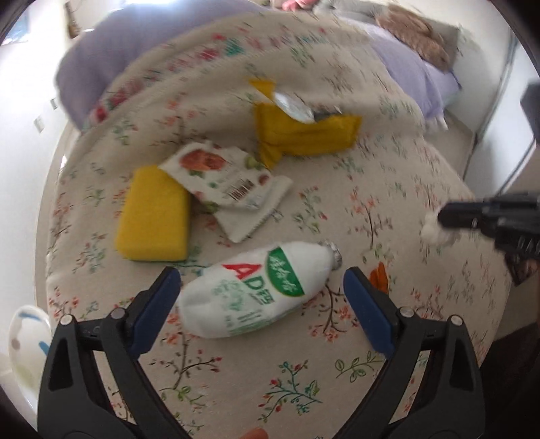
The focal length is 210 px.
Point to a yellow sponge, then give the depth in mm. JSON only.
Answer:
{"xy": [154, 222], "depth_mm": 144}

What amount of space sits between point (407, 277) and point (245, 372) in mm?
161

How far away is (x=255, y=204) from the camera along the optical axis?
182 millimetres

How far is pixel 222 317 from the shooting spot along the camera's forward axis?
11.2cm

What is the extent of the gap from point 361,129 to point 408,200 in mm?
102

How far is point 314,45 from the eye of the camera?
16.9cm

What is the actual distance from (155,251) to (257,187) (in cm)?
10.3

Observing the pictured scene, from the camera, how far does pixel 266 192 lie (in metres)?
0.190

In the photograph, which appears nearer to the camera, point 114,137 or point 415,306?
point 415,306

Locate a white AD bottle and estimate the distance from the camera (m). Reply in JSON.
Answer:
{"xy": [256, 297], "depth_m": 0.116}

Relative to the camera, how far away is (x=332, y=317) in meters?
0.137

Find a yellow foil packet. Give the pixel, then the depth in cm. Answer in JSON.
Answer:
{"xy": [303, 134], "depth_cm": 17.3}

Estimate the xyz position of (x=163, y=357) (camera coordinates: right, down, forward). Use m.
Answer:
(-0.074, 0.109, 0.115)

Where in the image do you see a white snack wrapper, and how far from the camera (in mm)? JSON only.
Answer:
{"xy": [229, 188], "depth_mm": 176}

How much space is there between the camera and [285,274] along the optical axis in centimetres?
12.2

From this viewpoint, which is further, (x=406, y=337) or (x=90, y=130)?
(x=90, y=130)

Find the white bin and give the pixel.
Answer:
(25, 341)

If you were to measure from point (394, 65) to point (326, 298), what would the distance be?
0.472m

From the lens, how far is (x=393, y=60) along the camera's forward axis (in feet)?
0.955

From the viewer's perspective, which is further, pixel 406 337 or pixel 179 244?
pixel 179 244

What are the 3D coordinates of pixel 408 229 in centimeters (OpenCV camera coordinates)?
(15.7, 1.8, 18.0)

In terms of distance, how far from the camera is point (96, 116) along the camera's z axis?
14.2 centimetres
